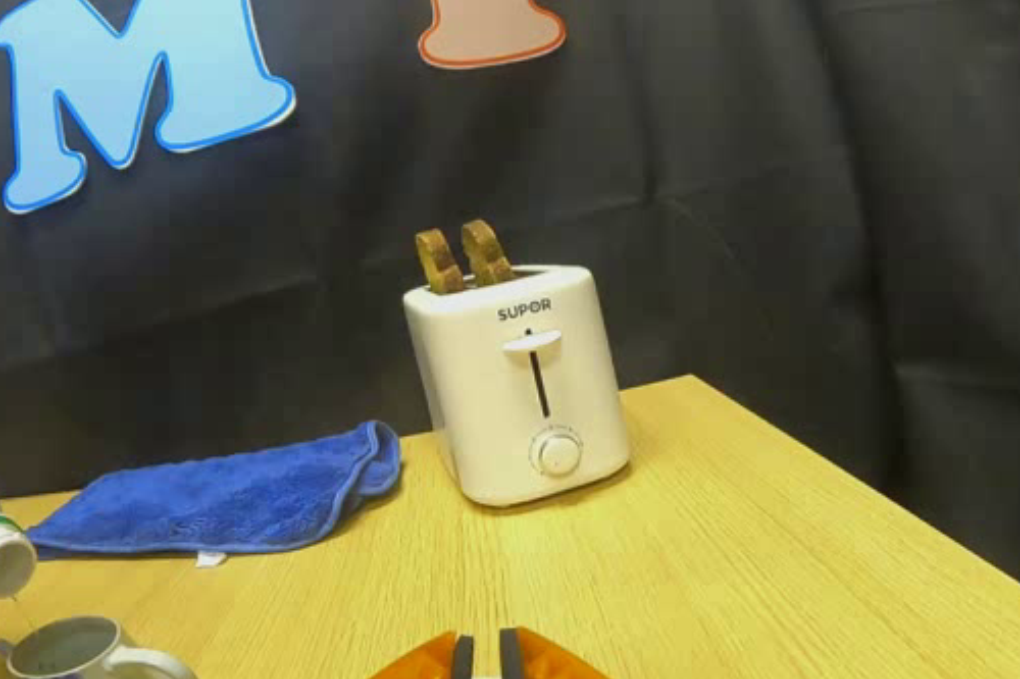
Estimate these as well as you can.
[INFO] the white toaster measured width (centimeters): 12.4
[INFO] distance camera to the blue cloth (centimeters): 46.7
